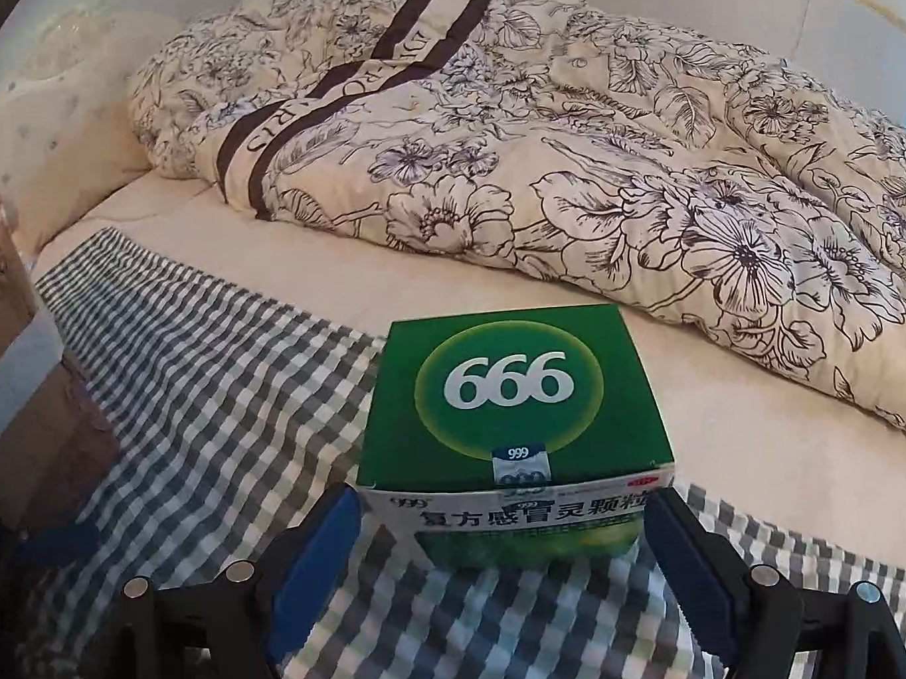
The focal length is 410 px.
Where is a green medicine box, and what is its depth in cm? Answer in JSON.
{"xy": [517, 442], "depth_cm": 11.3}
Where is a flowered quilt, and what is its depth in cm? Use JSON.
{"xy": [413, 103], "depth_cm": 39.7}
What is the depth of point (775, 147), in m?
0.332
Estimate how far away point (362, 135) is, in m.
0.339
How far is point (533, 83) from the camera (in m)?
0.452
